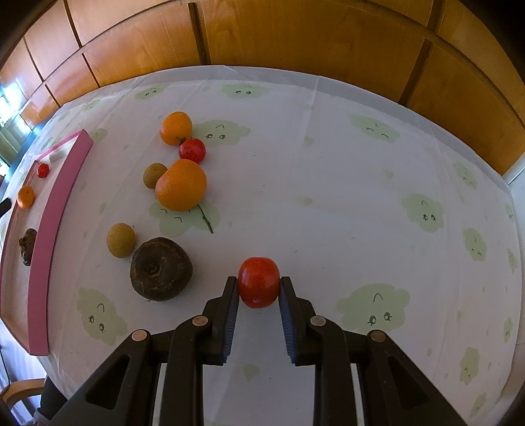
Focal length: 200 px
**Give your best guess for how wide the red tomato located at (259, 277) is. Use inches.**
about 0.9 in

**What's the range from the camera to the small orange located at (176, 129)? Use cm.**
about 16.7 cm

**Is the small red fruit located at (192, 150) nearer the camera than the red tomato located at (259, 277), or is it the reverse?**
the red tomato

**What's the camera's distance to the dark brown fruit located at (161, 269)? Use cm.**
about 11.7 cm

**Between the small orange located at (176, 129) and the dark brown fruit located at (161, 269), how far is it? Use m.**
about 0.134 m

